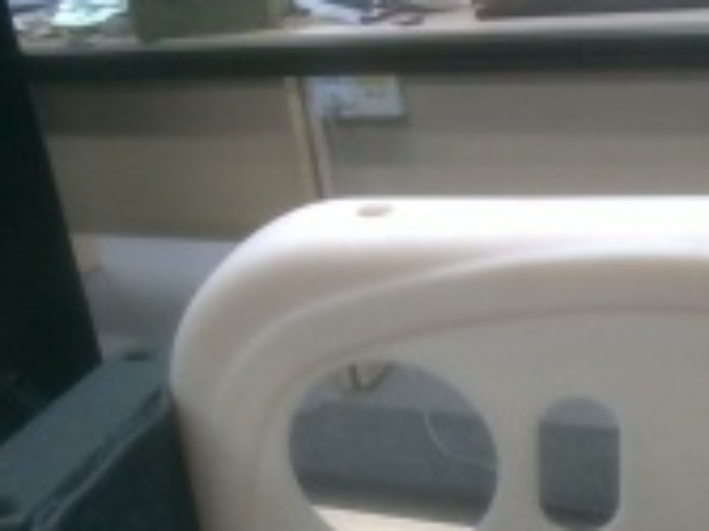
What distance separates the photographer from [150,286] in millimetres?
2757

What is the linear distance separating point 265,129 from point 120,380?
1.784 m

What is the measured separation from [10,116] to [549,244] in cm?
146.9

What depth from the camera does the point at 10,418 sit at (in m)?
1.653

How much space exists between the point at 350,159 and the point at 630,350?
1736 mm

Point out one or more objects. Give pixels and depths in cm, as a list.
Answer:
- beige phone case (681, 494): 7.0 cm

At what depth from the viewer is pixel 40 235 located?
1.504 metres

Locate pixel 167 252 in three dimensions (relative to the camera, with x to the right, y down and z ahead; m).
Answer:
(-0.550, -0.035, 2.984)

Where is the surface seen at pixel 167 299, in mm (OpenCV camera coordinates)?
(-489, 95, 2645)

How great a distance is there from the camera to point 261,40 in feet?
5.306

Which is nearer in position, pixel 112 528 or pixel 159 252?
pixel 112 528

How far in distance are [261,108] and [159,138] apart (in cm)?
25.5

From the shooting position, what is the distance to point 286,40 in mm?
1599

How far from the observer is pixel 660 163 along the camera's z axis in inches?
60.16

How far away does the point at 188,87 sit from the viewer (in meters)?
1.881

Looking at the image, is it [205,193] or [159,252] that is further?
[159,252]

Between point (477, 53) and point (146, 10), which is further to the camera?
point (146, 10)

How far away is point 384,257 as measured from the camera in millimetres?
72
